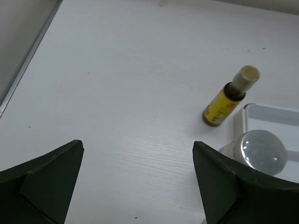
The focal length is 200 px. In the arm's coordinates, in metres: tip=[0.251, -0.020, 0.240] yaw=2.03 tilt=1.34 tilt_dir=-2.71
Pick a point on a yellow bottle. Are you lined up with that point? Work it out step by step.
Yellow bottle: pixel (231, 96)
Where the gripper would land, going straight down: (129, 187)
Offset right in the image ≈ 0.152 m
Offset up in the image ≈ 0.125 m
Image right, in the arm's axes = (cos(yaw), sin(yaw)) = (cos(2.03), sin(2.03)) = (-0.443, 0.896)
Image up, in the arm's axes = (-sin(yaw), cos(yaw)) = (-0.896, -0.443)
Move = offset right × image right + offset up × image up = 0.152 × (-0.443, 0.896) + 0.125 × (-0.896, -0.443) = (-0.179, 0.081) m
Goal = tip + move = (0.251, -0.020) + (-0.179, 0.081) = (0.072, 0.061) m
Distance to move = √((-0.179)² + 0.081²) = 0.196 m
Lined up (within 0.02 m)? 0.196 ≥ 0.02, so no
